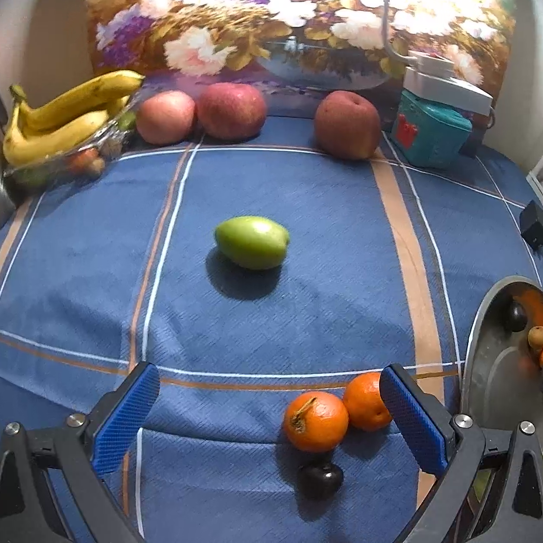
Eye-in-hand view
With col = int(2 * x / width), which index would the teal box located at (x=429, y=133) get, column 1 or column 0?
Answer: column 1
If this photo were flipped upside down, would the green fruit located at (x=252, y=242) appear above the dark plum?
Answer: no
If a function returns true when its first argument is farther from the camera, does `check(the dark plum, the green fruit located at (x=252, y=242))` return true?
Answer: no
